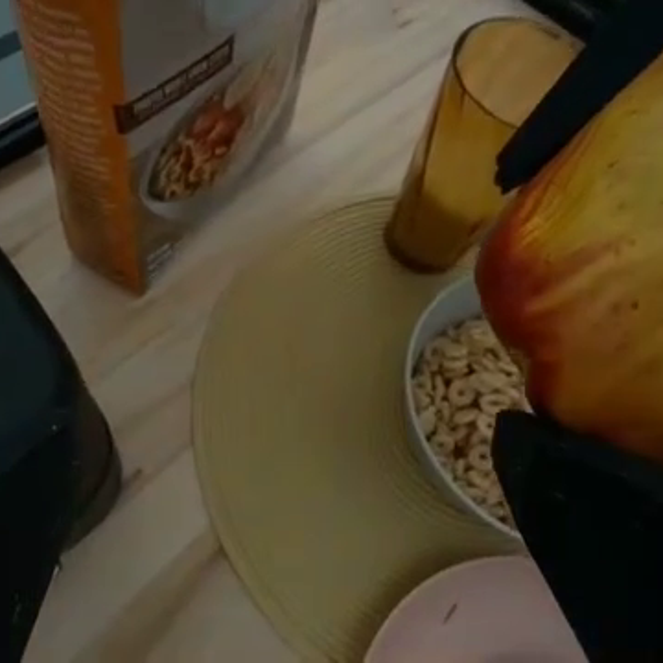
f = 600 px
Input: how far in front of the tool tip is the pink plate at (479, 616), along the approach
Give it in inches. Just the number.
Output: 6.7
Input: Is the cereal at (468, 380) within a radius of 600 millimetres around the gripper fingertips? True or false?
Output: true
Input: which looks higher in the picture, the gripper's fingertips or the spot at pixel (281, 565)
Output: the gripper's fingertips
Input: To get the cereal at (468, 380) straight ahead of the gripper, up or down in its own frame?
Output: down
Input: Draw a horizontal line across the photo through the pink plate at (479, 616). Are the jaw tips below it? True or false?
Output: false
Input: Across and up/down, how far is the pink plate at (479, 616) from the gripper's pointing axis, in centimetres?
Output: right 12.3 / down 21.3
